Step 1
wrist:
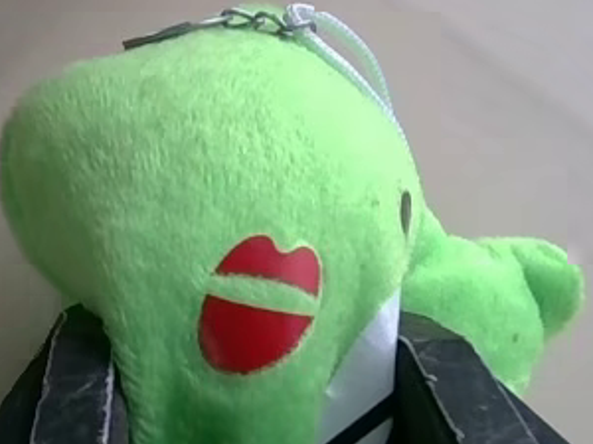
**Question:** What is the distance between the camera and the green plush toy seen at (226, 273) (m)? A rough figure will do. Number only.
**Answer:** 0.07

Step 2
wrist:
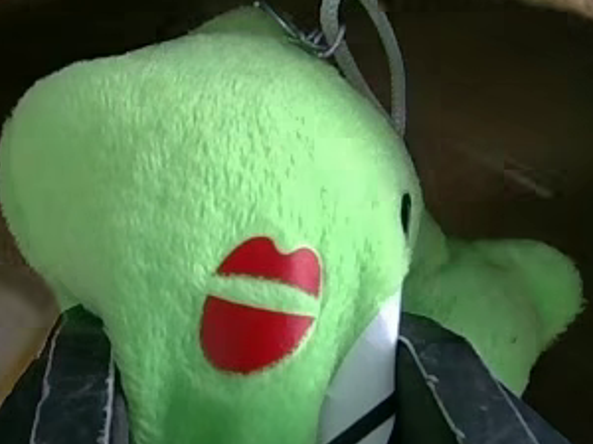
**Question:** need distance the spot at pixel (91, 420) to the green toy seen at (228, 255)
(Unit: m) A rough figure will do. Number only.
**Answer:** 0.02

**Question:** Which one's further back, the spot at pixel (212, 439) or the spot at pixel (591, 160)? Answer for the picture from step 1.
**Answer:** spot at pixel (591, 160)

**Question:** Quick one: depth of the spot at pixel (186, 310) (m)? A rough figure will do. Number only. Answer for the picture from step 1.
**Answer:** 0.07

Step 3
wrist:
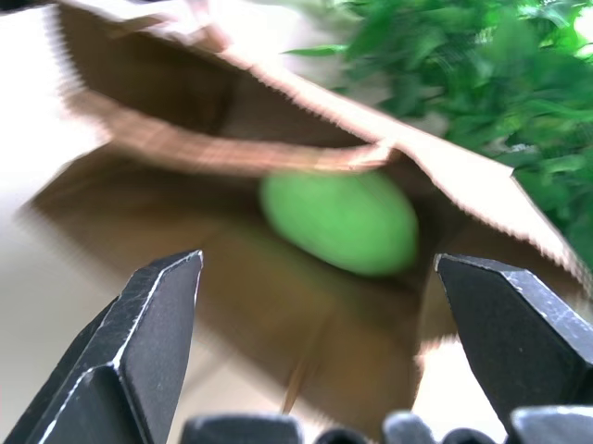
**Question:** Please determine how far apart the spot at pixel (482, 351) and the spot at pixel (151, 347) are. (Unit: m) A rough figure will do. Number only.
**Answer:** 0.07

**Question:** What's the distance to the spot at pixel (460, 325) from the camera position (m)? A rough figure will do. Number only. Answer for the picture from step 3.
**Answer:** 0.09

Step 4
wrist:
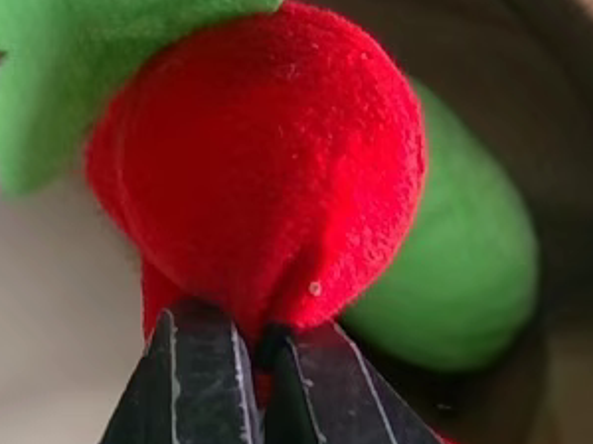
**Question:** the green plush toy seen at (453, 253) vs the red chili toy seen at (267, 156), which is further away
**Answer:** green plush toy

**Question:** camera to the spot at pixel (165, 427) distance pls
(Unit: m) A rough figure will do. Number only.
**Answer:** 0.06

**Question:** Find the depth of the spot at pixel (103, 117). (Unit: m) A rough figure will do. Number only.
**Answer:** 0.10

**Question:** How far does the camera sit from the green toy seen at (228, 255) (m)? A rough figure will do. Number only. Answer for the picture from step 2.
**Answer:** 0.08

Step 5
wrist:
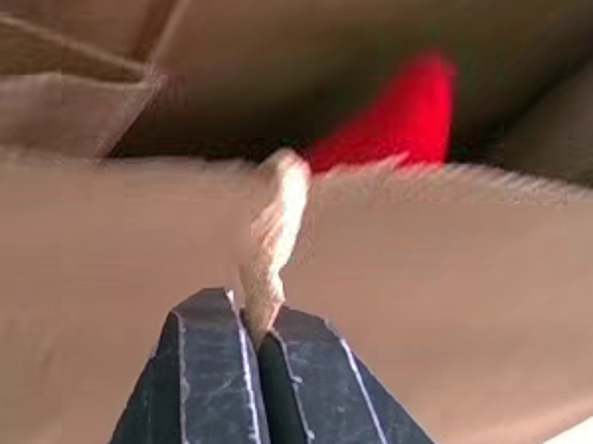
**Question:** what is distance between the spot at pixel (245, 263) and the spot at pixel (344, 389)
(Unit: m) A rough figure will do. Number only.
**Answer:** 0.02

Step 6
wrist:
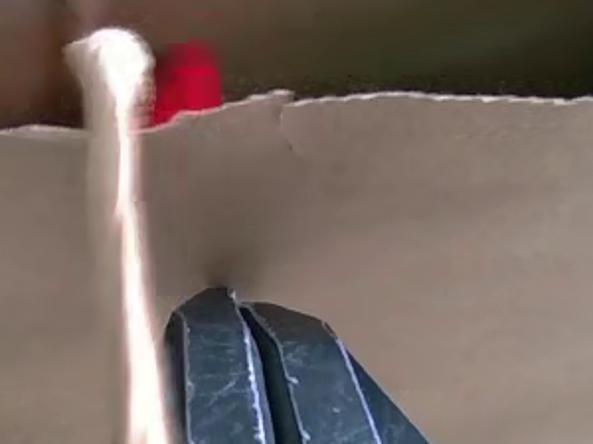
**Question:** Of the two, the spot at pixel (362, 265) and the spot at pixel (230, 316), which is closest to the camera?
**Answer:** spot at pixel (230, 316)

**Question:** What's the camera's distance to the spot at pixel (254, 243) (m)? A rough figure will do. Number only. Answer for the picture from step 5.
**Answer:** 0.09

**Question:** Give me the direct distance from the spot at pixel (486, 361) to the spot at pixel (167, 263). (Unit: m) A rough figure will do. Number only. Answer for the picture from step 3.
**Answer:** 0.07

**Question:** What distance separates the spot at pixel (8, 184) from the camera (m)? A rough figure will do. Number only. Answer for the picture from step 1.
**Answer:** 0.08

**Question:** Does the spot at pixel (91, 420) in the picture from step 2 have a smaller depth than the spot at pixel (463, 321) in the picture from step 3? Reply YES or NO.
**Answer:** YES

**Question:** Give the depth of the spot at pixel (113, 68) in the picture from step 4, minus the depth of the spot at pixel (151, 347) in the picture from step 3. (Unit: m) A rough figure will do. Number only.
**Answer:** 0.03

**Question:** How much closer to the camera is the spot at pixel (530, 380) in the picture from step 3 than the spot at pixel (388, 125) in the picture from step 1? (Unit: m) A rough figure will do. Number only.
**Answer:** 0.03

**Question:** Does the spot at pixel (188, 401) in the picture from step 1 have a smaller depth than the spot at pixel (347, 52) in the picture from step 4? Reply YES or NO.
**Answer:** YES

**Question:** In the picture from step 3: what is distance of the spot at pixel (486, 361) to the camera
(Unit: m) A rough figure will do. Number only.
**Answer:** 0.08

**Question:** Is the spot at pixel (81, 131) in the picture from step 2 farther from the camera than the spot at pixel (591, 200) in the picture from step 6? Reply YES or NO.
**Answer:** NO

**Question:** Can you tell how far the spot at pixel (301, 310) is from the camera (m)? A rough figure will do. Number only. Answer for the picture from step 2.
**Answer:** 0.08

